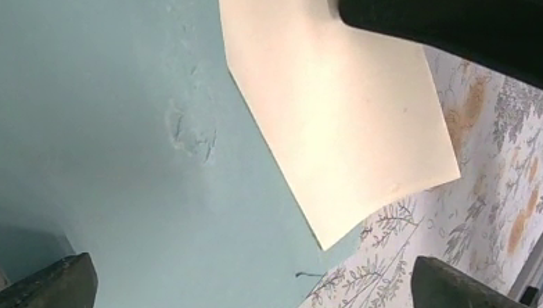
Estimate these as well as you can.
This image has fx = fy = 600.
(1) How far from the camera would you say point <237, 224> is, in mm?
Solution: about 199 millimetres
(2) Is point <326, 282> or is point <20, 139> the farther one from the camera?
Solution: point <326, 282>
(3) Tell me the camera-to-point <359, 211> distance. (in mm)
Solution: about 252 millimetres
